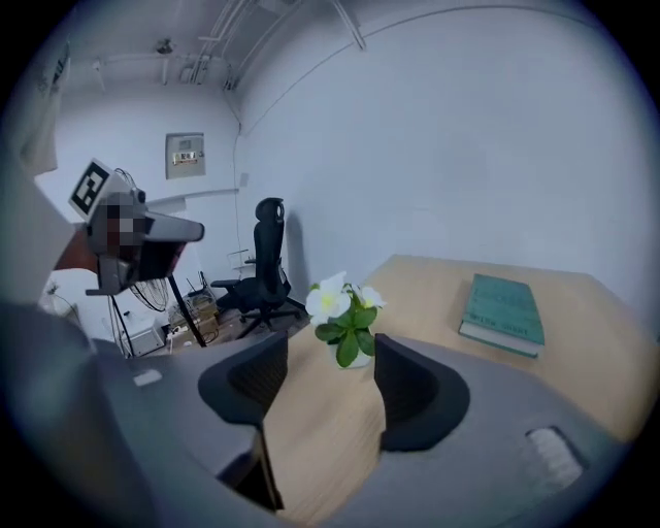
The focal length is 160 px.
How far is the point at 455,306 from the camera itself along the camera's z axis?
1.007 ft

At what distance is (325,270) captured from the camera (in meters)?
1.189

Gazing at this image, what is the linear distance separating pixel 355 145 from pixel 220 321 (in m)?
2.127

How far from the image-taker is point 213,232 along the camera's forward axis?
1550 millimetres

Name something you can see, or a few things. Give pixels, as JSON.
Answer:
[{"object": "plant", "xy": [347, 315]}]

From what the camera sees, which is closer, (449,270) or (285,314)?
(449,270)

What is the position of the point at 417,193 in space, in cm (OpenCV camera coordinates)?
(39.9, -31.7, 63.9)

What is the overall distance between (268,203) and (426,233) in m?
0.970

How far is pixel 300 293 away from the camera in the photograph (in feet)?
4.999

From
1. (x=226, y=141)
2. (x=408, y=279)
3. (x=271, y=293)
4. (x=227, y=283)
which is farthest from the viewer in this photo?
(x=226, y=141)

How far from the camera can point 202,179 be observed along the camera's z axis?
134.6cm

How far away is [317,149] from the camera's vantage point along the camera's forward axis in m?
0.904

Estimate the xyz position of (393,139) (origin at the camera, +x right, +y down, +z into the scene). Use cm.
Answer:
(30.1, -59.1, 61.5)

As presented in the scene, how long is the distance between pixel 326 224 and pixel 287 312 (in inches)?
37.70

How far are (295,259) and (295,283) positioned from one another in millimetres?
265

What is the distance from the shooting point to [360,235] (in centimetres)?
91.1

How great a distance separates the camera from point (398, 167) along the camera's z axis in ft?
2.140

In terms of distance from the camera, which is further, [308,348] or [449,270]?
[449,270]
